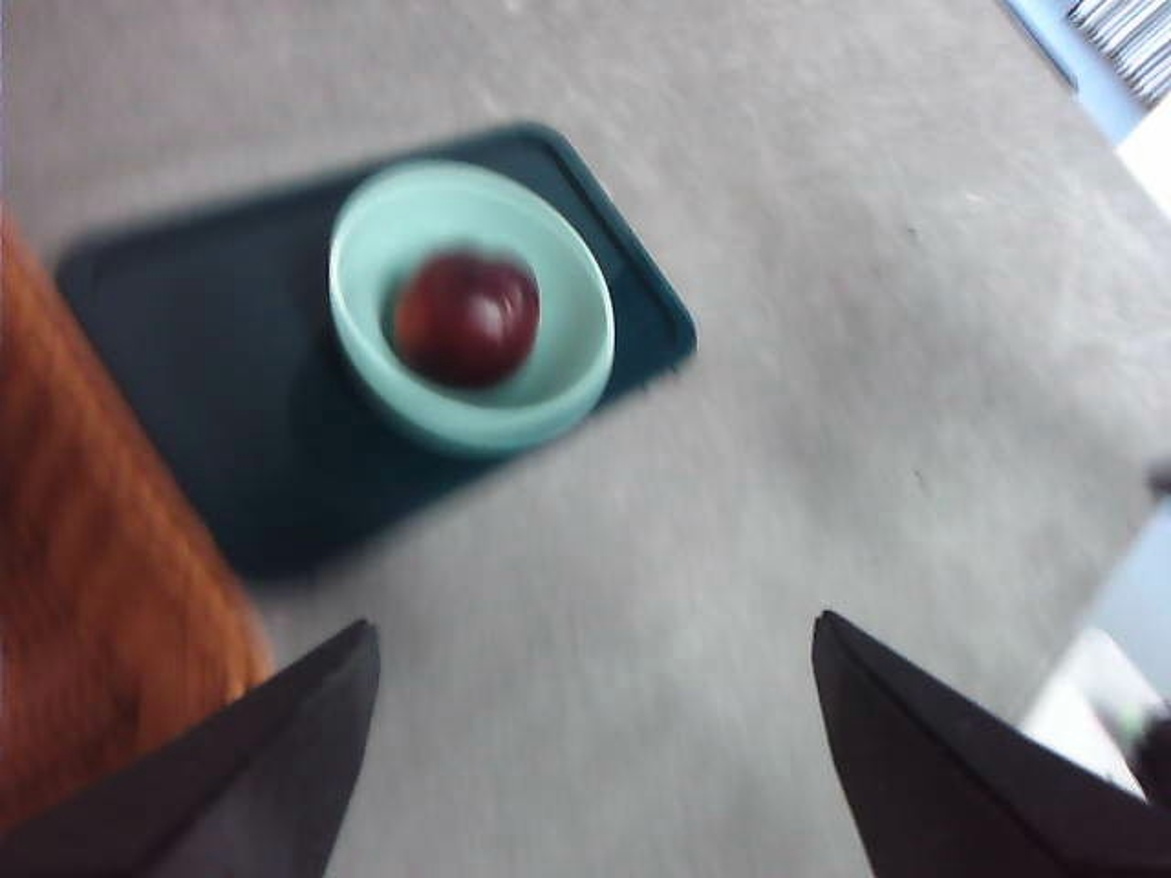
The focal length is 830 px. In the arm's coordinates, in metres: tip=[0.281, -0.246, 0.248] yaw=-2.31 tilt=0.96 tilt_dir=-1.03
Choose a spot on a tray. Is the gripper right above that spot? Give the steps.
Tray: pixel (202, 310)
Where the gripper would land: (369, 822)
Error right in the image ≈ -0.099 m
Error up in the image ≈ 0.191 m
Image right, in the arm's axes = (cos(yaw), sin(yaw)) = (cos(-2.31), sin(-2.31)) = (-0.674, -0.739)
Image up, in the arm's axes = (-sin(yaw), cos(yaw)) = (0.739, -0.674)
Move = error right × image right + error up × image up = -0.099 × (-0.674, -0.739) + 0.191 × (0.739, -0.674) = (0.208, -0.056) m
New position = tip + move = (0.281, -0.246) + (0.208, -0.056) = (0.489, -0.302) m
Distance to move = √(0.208² + (-0.056)²) = 0.215 m
Lined up (within 0.02 m)? 0.215 ≥ 0.02, so no
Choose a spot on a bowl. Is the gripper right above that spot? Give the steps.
Bowl: pixel (416, 211)
Where the gripper would land: (369, 822)
Error right in the image ≈ -0.022 m (as if seen from straight overhead; perspective puts the point's pixel right of the landing spot)
Error up in the image ≈ 0.241 m
Image right, in the arm's axes = (cos(yaw), sin(yaw)) = (cos(-2.31), sin(-2.31)) = (-0.674, -0.739)
Image up, in the arm's axes = (-sin(yaw), cos(yaw)) = (0.739, -0.674)
Move = error right × image right + error up × image up = -0.022 × (-0.674, -0.739) + 0.241 × (0.739, -0.674) = (0.193, -0.146) m
New position = tip + move = (0.281, -0.246) + (0.193, -0.146) = (0.474, -0.392) m
Distance to move = √(0.193² + (-0.146)²) = 0.242 m
Lined up (within 0.02 m)? 0.242 ≥ 0.02, so no
